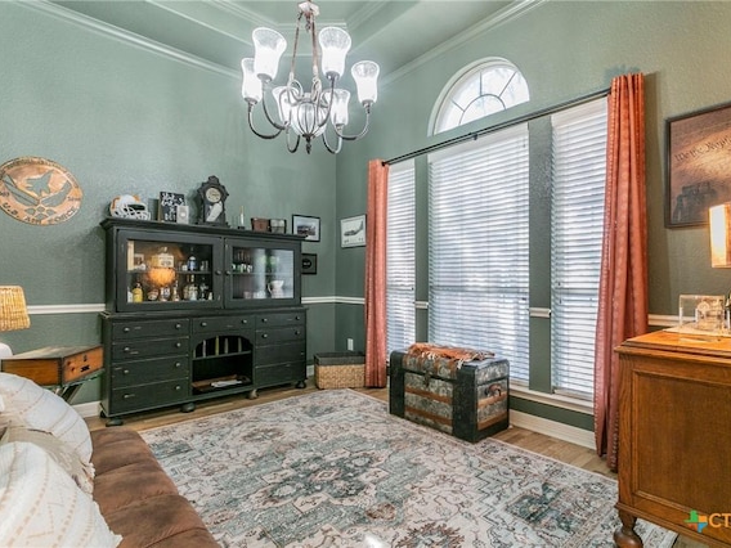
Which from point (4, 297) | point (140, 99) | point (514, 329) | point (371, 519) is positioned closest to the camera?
point (371, 519)

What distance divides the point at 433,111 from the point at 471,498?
10.9 feet

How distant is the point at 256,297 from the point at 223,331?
0.52 m

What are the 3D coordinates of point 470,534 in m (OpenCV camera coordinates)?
(0.49, 1.20, 1.74)

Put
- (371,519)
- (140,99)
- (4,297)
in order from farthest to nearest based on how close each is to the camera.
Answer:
(140,99) → (4,297) → (371,519)

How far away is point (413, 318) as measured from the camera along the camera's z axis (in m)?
4.05

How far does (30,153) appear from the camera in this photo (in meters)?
3.26

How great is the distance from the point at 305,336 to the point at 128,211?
2.04 metres

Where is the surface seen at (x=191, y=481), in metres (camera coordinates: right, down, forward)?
(-1.01, 1.21, 2.28)

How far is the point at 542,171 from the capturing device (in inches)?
113

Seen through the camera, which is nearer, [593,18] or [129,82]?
[593,18]

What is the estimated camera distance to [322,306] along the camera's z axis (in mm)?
4975

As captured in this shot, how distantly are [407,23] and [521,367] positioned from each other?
3143mm

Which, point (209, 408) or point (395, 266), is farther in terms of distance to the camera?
point (395, 266)

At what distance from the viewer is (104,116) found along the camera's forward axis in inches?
140

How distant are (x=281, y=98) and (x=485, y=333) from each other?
8.20 feet

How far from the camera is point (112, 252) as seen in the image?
328cm

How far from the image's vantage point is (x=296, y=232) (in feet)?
15.4

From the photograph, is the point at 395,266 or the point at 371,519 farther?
the point at 395,266

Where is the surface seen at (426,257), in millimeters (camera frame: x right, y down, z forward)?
(627, -164, 3831)

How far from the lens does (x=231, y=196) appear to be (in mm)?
4265

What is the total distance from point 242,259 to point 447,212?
7.04 ft

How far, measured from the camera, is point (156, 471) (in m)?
1.57
